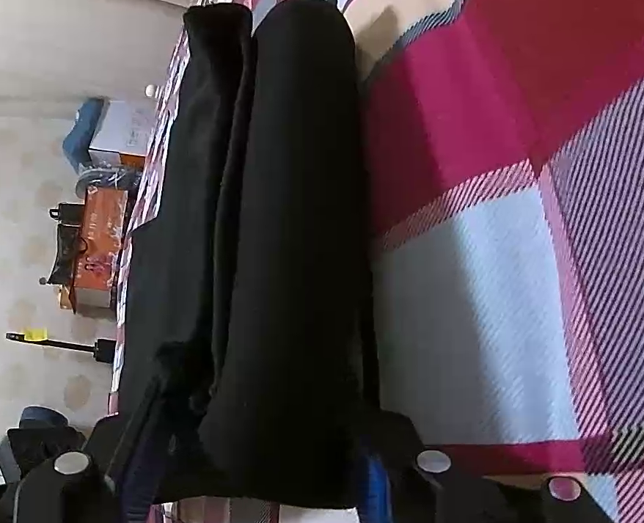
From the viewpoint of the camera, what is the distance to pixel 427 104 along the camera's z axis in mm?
126

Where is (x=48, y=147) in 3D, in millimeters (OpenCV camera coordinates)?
(-1530, -665, 2162)

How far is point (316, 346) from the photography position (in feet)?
0.337

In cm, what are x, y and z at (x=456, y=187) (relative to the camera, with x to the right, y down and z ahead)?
(3.5, -1.9, 11.1)

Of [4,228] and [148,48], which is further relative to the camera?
[4,228]

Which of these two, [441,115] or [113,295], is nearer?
[441,115]

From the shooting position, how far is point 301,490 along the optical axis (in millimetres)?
96

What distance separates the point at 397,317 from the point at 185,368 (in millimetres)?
58

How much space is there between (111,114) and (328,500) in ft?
7.554

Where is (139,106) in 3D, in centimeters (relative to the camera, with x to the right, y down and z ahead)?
(-88.2, -77.7, 201.6)

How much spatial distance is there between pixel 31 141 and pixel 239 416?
2697 mm

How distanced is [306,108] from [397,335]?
66 millimetres

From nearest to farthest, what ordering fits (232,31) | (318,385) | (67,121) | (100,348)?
(318,385)
(232,31)
(100,348)
(67,121)

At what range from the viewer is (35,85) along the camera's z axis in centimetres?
176.5

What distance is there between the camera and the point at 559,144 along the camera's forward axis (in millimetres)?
82

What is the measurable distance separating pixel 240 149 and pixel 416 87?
5.8cm

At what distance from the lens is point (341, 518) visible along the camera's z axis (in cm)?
12.4

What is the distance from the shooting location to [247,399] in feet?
0.313

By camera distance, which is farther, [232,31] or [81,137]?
[81,137]

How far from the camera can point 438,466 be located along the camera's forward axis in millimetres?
78

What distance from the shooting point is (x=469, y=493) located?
7.0cm

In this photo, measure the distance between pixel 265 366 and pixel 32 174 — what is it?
102.24 inches

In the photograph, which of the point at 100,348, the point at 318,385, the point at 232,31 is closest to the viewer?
the point at 318,385
